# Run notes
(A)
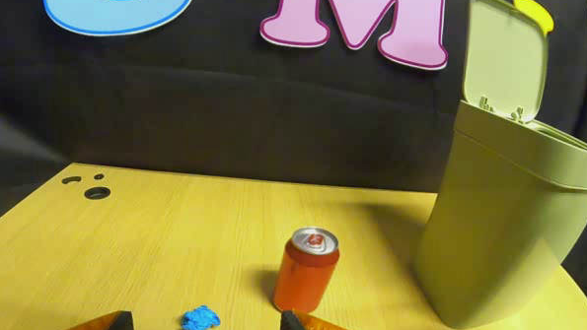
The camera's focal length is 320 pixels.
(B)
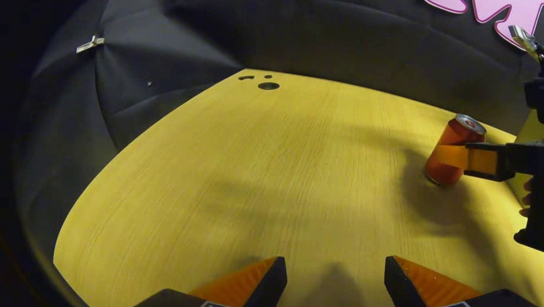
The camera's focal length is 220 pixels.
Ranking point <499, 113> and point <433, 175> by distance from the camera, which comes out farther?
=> point <499, 113>
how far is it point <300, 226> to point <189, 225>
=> 12.6 cm
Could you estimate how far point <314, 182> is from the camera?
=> 27.1 cm
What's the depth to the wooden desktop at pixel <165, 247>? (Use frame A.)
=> 42.1 cm
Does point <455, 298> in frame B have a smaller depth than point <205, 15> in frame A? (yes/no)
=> yes
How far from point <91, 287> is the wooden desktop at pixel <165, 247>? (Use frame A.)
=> 13.3 cm
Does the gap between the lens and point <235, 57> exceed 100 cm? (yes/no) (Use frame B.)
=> no
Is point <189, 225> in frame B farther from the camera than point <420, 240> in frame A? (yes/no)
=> no
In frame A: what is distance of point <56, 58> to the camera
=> 43.8 cm
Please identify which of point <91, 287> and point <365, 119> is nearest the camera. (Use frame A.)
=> point <91, 287>
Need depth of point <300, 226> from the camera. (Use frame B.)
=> 21.9 cm
